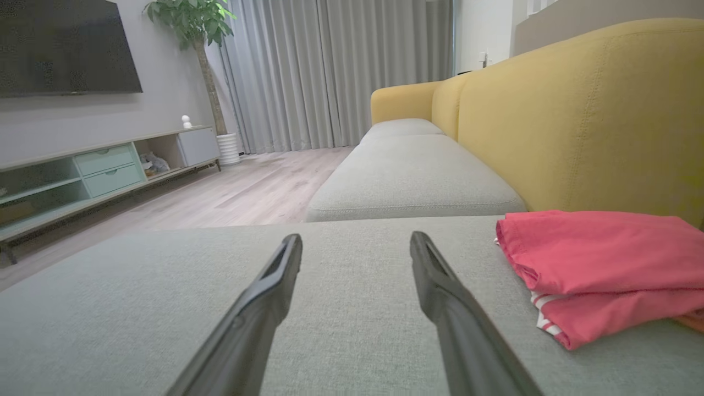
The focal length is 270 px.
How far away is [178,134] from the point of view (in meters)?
2.424

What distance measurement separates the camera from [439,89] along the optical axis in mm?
2217

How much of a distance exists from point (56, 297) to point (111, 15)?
2869 mm

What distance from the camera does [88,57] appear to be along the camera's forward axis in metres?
1.896

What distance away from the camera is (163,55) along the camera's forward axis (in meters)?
2.647

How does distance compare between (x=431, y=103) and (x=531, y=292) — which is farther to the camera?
(x=431, y=103)

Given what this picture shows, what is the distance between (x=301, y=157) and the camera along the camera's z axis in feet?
10.752

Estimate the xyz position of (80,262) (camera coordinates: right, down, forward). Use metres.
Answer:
(-0.476, 0.075, 0.455)

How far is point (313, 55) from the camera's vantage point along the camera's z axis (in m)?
3.335

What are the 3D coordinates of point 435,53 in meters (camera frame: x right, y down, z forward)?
(0.962, -1.946, 3.118)

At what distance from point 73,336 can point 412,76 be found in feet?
11.986

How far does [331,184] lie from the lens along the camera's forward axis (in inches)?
31.66

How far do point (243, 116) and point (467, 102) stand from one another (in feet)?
11.022

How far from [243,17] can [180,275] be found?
160.46 inches

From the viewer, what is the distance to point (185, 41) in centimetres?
284.6

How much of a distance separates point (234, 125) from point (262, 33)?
1.218m

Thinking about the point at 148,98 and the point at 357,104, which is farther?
the point at 357,104

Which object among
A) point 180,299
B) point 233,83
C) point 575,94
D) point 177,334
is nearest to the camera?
point 177,334

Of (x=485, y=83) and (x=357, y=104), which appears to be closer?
(x=485, y=83)

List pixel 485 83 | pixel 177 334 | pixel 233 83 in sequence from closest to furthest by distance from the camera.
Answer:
pixel 177 334
pixel 485 83
pixel 233 83

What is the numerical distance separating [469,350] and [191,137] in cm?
306.9

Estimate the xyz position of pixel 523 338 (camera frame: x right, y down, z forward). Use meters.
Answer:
(0.143, 0.099, 0.222)

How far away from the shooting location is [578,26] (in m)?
0.895
